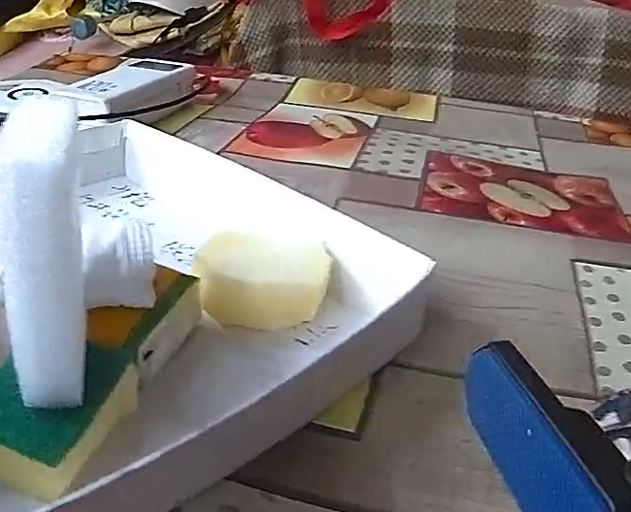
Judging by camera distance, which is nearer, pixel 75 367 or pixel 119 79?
pixel 75 367

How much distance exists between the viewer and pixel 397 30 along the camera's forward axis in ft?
2.352

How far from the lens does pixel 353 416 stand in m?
0.235

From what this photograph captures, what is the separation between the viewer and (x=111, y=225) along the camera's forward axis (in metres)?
0.219

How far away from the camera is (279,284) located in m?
0.261

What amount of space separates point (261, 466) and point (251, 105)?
441 millimetres

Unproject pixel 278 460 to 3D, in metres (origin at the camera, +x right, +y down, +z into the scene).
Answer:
(-0.012, 0.075, 0.211)

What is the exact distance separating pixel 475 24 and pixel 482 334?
1.725 ft

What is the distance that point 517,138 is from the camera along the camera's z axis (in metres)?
0.543

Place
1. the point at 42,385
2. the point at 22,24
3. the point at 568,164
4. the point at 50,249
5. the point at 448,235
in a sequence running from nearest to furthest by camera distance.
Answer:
the point at 50,249
the point at 42,385
the point at 448,235
the point at 568,164
the point at 22,24

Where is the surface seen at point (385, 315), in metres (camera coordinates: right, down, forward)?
(0.027, 0.023, 0.230)

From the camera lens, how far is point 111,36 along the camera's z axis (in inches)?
33.72

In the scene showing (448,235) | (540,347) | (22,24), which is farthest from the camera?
(22,24)

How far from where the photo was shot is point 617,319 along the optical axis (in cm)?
30.0

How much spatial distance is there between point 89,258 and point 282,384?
0.084 metres

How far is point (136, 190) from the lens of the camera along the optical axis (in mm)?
380

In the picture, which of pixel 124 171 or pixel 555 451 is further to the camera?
pixel 124 171

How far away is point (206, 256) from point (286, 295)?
0.043 m

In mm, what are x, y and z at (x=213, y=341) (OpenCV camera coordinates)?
(-44, 38, 259)

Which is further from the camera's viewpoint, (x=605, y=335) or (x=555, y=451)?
(x=605, y=335)

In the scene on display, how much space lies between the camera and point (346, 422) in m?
0.231

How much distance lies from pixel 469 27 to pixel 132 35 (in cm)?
51.1

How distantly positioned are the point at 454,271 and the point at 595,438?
9.94 inches
